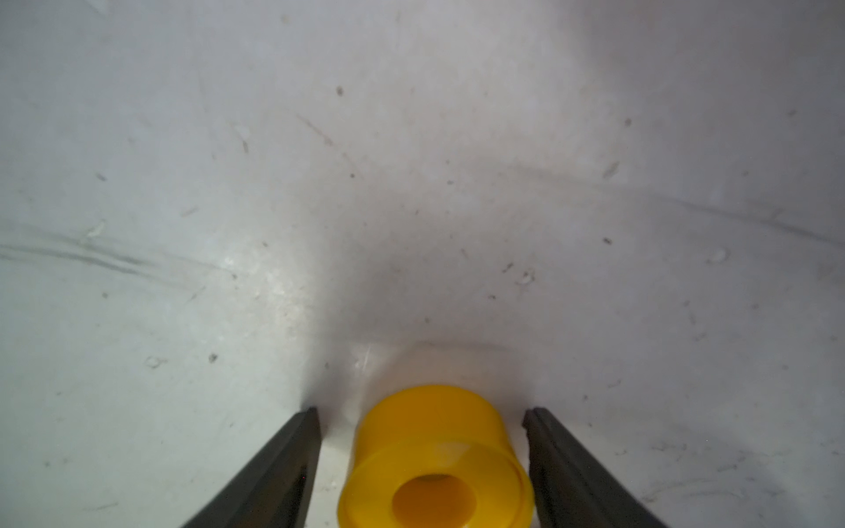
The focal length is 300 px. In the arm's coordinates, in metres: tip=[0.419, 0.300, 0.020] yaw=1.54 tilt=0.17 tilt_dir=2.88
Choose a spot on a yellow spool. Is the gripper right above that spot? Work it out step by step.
Yellow spool: at (447, 457)
Spot straight below the gripper: (419, 427)
Offset right in the picture ≈ 0.007 m
Offset up in the picture ≈ 0.005 m (measured in the arm's xy plane; from this camera angle, the point appears below the landing spot)
Picture right, in the arm's axes = (cos(yaw), sin(yaw)) = (cos(1.54), sin(1.54)) = (0.031, 1.000)
Picture up, in the arm's axes = (-sin(yaw), cos(yaw)) = (-1.000, 0.031)
Move = offset right · picture right + offset up · picture up = 0.007 · (0.031, 1.000) + 0.005 · (-1.000, 0.031) = (-0.005, 0.007) m
New position = tip + move = (0.419, 0.300) + (-0.005, 0.007) = (0.414, 0.307) m
Length of the move = √((-0.005)² + 0.007²) = 0.009 m
Lined up (within 0.02 m)? 0.009 < 0.02, so yes
